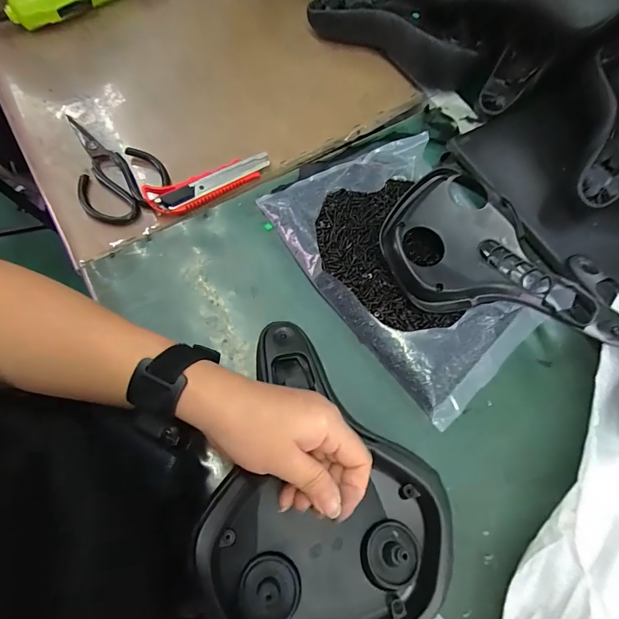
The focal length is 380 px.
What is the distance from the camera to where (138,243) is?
1.393 ft

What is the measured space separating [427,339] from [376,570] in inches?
7.89

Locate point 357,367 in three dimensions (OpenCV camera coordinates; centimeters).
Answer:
(4.9, 5.9, 39.5)

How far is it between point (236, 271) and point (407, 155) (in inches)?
9.23

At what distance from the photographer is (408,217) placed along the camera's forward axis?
39.8 cm

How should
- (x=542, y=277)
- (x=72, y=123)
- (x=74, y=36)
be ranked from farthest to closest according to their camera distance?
(x=74, y=36) → (x=72, y=123) → (x=542, y=277)

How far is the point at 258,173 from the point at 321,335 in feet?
0.708

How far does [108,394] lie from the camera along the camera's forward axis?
27.7 centimetres

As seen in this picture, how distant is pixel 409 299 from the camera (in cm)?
39.9

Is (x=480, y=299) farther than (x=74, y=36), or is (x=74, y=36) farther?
(x=74, y=36)

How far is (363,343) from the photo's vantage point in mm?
397

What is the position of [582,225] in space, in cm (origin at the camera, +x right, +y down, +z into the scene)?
(32.1, -9.9, 44.8)

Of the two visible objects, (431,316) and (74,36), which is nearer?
(431,316)

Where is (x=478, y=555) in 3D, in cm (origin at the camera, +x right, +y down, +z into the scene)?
(14.8, 21.5, 34.2)

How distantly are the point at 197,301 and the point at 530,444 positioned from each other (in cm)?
36.8

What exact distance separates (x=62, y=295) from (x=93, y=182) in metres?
0.241

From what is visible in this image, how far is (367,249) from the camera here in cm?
42.9

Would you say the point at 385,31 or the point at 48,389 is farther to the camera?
the point at 385,31

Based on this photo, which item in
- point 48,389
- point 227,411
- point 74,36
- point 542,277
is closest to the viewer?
point 227,411

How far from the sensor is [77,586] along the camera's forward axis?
0.978ft

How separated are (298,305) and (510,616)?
1.037 ft

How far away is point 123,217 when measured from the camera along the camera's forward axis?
434mm

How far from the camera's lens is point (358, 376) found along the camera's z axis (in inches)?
15.49
